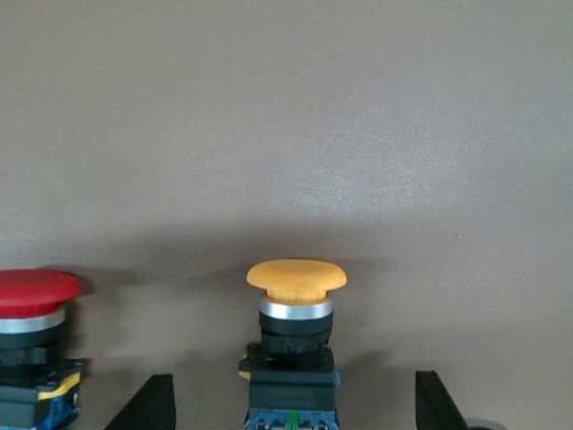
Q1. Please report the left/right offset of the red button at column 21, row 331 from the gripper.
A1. Something like 10.4 cm to the left.

